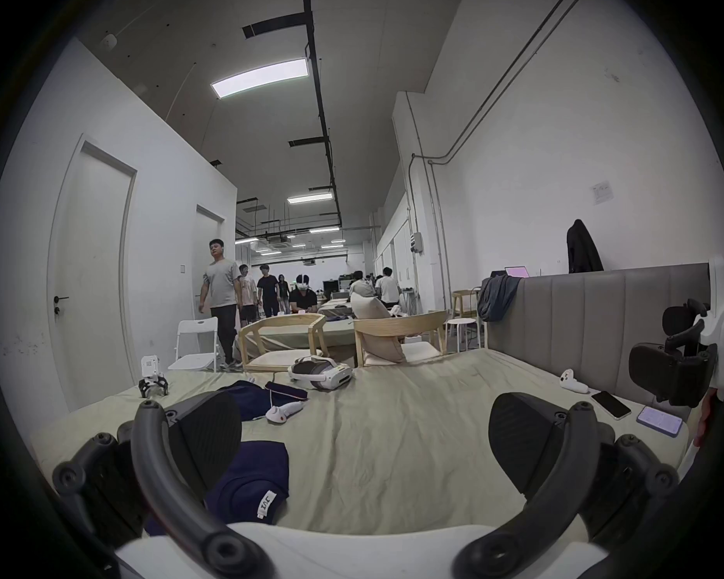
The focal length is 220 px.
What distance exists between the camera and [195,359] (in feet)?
4.85

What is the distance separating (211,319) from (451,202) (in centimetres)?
408.5

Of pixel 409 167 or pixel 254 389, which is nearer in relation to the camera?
pixel 254 389

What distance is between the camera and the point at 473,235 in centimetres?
334.6

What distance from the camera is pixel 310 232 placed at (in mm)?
7395

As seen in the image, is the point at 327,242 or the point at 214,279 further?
the point at 327,242

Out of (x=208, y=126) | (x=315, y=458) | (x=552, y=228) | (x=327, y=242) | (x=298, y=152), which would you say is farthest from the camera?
(x=327, y=242)

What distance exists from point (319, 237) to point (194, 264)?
5318 mm

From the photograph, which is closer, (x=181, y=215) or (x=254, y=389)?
(x=254, y=389)

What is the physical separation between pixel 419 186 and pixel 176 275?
421.2 centimetres

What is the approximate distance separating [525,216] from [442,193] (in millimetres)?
1994

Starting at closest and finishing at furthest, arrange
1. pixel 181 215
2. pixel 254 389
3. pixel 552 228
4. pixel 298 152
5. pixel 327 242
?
pixel 254 389 → pixel 552 228 → pixel 181 215 → pixel 298 152 → pixel 327 242

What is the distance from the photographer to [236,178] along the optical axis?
6041 millimetres

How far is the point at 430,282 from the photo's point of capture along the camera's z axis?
3.98m

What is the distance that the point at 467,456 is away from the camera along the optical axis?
0.36 meters

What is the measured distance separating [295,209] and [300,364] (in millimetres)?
7907

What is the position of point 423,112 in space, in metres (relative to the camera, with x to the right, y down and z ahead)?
(1.330, -3.898, 3.729)

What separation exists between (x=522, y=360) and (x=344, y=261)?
6945 millimetres

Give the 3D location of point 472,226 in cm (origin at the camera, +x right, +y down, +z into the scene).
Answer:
(185.1, -106.7, 331.9)

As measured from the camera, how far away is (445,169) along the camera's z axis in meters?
3.70

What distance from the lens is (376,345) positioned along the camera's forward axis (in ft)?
3.97

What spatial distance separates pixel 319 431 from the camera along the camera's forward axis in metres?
0.54

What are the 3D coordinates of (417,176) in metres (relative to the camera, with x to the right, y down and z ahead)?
(1.069, -2.202, 3.857)
